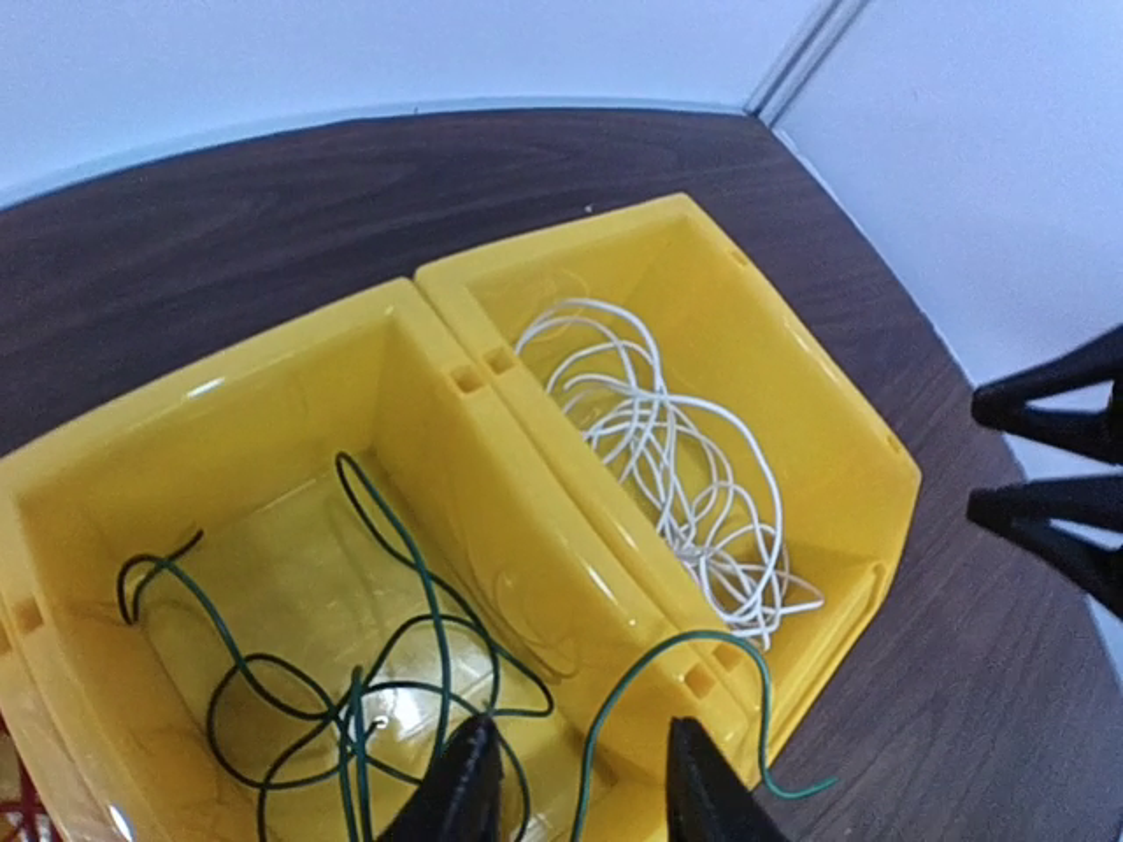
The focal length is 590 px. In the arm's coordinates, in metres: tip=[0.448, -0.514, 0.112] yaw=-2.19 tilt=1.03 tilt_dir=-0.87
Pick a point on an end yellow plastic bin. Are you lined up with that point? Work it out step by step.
End yellow plastic bin: pixel (657, 258)
Going straight down, the gripper lands at: (473, 750)
Gap right in the image ≈ 0.041 m
Gap up in the image ≈ 0.168 m
Image right, in the arm's axes = (cos(yaw), sin(yaw)) = (cos(-2.19), sin(-2.19)) = (-0.580, -0.814)
Image up, in the arm's axes = (-sin(yaw), cos(yaw)) = (0.814, -0.580)
Move = gap right × image right + gap up × image up = 0.041 × (-0.580, -0.814) + 0.168 × (0.814, -0.580) = (0.113, -0.131) m
New position = tip + move = (0.448, -0.514) + (0.113, -0.131) = (0.561, -0.645) m
Distance to move = √(0.113² + (-0.131)²) = 0.173 m
Lined up (within 0.02 m)? 0.173 ≥ 0.02, so no
